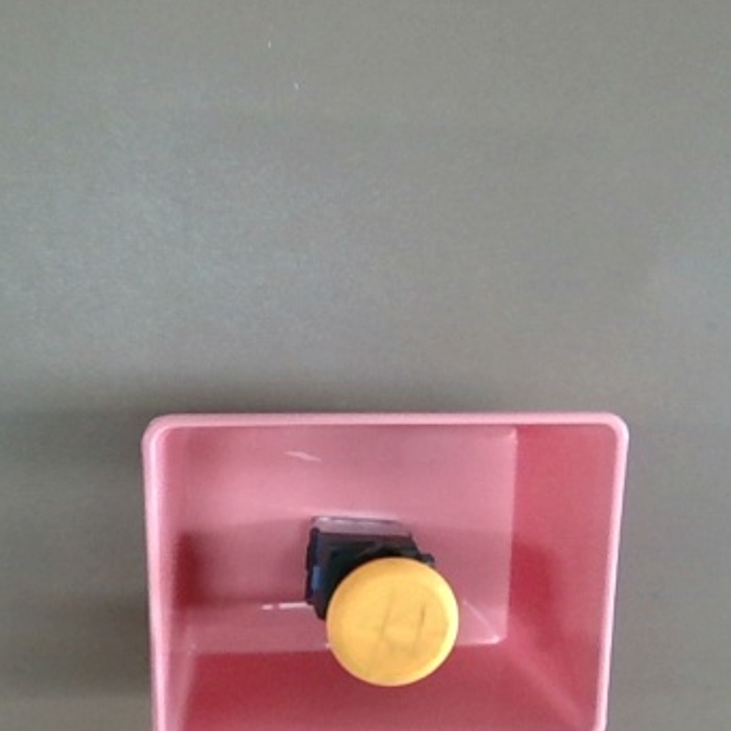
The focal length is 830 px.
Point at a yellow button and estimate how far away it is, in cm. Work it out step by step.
Location: (393, 610)
Edges: (327, 621), (457, 621)
Span in the image = 457 - 327 = 130 px
Real span ~ 3.8 cm
Depth = focal length * real span / span in the image = 830 * 3.8 / 130 = 24.3 cm
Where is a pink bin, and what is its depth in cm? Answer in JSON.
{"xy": [512, 497], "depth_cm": 32.1}
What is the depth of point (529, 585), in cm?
31.1
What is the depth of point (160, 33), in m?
0.282
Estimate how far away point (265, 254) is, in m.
0.298
